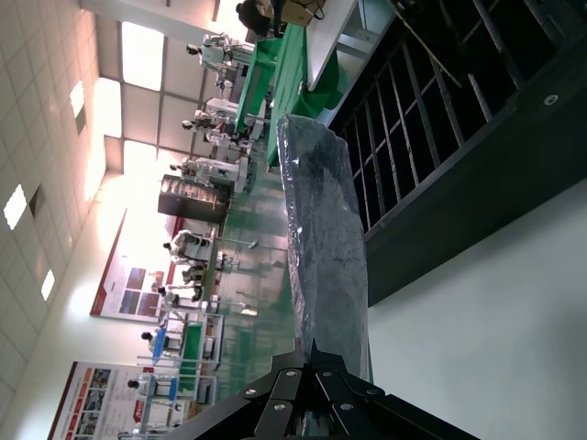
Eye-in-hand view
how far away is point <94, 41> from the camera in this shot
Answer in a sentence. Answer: The picture puts point <94, 41> at a depth of 705 cm.
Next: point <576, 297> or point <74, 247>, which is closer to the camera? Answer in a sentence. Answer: Of the two, point <576, 297> and point <74, 247>, the one nearest the camera is point <576, 297>.
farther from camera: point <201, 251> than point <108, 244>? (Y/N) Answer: N
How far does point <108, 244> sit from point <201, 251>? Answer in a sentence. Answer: The distance separating point <201, 251> and point <108, 244> is roughly 472 cm.
